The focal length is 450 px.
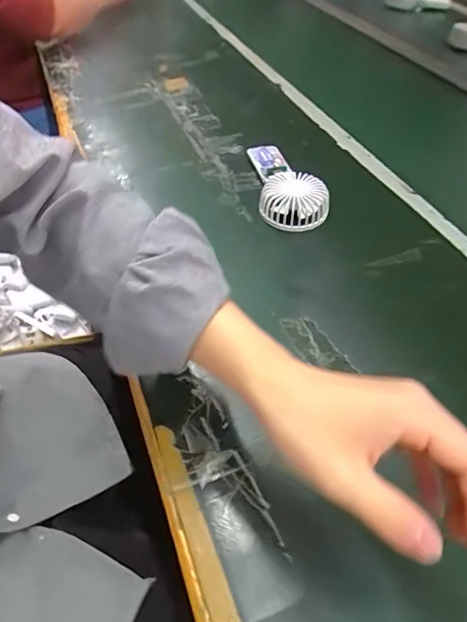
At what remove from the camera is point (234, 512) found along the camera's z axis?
359 mm

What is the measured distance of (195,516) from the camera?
1.131ft

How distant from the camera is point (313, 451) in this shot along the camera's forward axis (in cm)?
25.0

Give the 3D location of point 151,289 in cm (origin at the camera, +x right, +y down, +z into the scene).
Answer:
(-5.3, -1.4, 29.5)

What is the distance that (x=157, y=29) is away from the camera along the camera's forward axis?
1.127 metres

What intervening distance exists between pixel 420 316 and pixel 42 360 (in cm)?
44.8

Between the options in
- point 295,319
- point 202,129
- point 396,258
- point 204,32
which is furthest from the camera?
point 204,32

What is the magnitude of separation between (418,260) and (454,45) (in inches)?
34.80

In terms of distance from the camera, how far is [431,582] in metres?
0.318

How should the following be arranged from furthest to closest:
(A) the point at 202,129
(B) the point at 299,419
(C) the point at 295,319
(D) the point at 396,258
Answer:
(A) the point at 202,129
(D) the point at 396,258
(C) the point at 295,319
(B) the point at 299,419

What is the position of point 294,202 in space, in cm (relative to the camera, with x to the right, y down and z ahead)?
(7.7, -13.6, 57.2)

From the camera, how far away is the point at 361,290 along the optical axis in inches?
20.47

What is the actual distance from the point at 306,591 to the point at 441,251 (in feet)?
1.331

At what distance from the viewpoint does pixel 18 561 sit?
400mm

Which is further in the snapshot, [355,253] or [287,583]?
[355,253]

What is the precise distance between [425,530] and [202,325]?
0.554 ft

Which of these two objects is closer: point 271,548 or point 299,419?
point 299,419

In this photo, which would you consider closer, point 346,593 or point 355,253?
point 346,593

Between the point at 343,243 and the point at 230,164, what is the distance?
227 millimetres

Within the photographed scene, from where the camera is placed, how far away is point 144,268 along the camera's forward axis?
0.985 ft

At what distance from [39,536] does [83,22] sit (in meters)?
1.098

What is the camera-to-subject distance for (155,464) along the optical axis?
0.380 meters

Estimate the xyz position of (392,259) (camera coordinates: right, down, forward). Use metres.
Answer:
(0.191, -0.062, 0.543)
